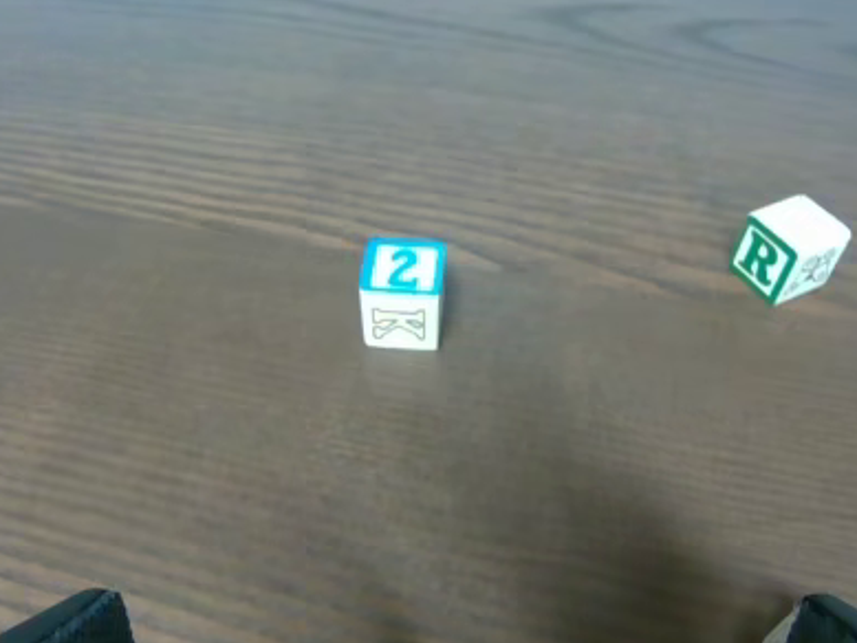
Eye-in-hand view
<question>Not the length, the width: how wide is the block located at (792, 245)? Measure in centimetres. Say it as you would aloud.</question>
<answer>four centimetres</answer>
